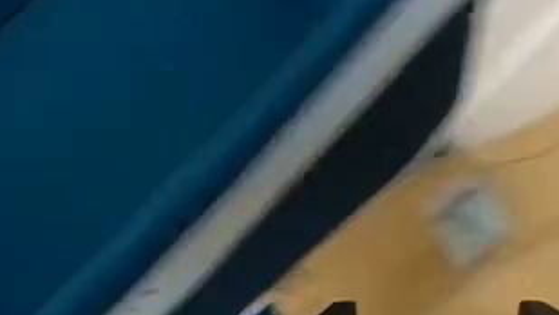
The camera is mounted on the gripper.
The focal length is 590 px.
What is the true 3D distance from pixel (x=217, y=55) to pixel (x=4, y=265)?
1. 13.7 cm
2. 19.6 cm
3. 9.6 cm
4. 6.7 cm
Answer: 1
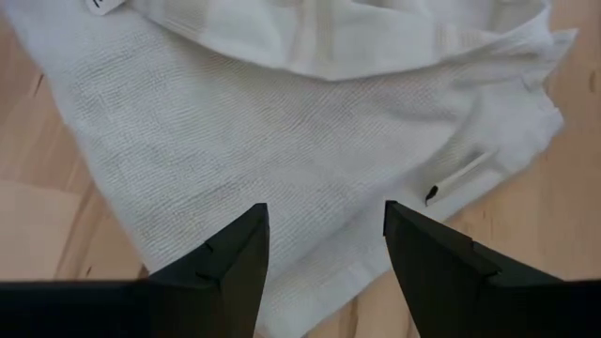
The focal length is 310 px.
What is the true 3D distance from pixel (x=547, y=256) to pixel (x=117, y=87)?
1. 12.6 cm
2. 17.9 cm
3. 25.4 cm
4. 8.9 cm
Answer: 3
